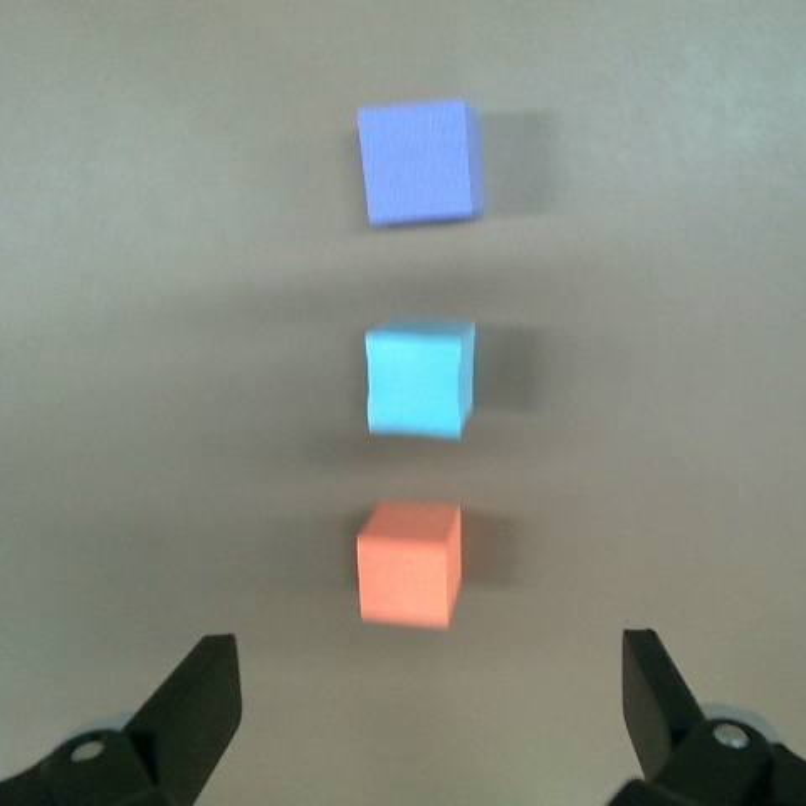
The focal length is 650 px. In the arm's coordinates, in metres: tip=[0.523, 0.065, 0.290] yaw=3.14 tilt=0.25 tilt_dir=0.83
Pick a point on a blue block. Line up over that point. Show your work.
Blue block: at (423, 172)
Going straight down, the gripper lands at: (526, 365)
Error right in the picture: about -0.052 m
Error up in the picture: about 0.123 m
Picture right, in the arm's axes = (cos(yaw), sin(yaw)) = (cos(3.14), sin(3.14)) = (-1.000, 0.002)
Picture up, in the arm's axes = (-sin(yaw), cos(yaw)) = (-0.002, -1.000)
Move = error right * picture right + error up * picture up = -0.052 * (-1.000, 0.002) + 0.123 * (-0.002, -1.000) = (0.052, -0.123) m
Target = tip + move = (0.523, 0.065) + (0.052, -0.123) = (0.575, -0.058) m
Distance to move = sqrt(0.052^2 + (-0.123)^2) = 0.134 m
Lined up to begin with (within 0.02 m)? 0.134 >= 0.02, so no
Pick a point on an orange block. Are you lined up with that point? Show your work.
Orange block: at (408, 541)
Going straight down, the gripper lands at: (526, 365)
Error right in the picture: about -0.075 m
Error up in the picture: about -0.112 m
Picture right, in the arm's axes = (cos(yaw), sin(yaw)) = (cos(3.14), sin(3.14)) = (-1.000, 0.002)
Picture up, in the arm's axes = (-sin(yaw), cos(yaw)) = (-0.002, -1.000)
Move = error right * picture right + error up * picture up = -0.075 * (-1.000, 0.002) + (-0.112) * (-0.002, -1.000) = (0.075, 0.112) m
Target = tip + move = (0.523, 0.065) + (0.075, 0.112) = (0.598, 0.177) m
Distance to move = sqrt(0.075^2 + 0.112^2) = 0.135 m
Lined up (within 0.02 m)? 0.135 >= 0.02, so no
